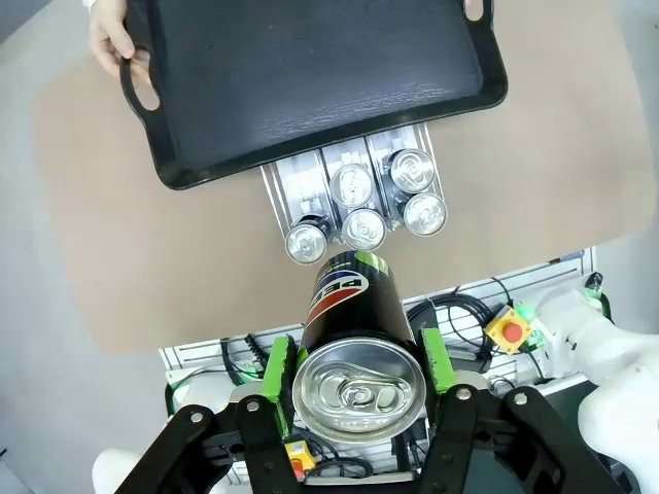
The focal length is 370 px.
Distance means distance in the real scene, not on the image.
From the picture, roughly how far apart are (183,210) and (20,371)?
2430 mm

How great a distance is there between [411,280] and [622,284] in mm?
1567

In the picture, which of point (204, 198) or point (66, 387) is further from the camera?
point (66, 387)

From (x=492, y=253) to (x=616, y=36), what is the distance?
1.641 feet

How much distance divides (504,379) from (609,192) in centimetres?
48.2

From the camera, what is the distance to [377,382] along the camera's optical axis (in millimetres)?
125

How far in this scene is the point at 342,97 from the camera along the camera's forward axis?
0.38 metres

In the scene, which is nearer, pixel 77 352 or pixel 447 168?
pixel 447 168

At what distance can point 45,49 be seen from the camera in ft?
3.85

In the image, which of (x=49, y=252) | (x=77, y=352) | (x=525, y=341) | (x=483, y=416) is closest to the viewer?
(x=483, y=416)

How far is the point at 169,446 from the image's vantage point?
8.9cm

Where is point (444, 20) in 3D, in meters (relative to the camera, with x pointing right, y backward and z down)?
(0.129, -0.348, -0.258)

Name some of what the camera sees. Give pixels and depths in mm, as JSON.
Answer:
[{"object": "can", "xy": [355, 330], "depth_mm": 130}, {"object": "tray", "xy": [309, 71], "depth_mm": 378}]

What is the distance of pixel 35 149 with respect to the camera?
59.0cm

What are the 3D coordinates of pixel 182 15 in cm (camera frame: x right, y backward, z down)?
(-17.5, -36.2, -28.3)

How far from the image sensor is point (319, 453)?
0.83 m

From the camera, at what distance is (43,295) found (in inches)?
66.07

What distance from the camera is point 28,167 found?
1510mm
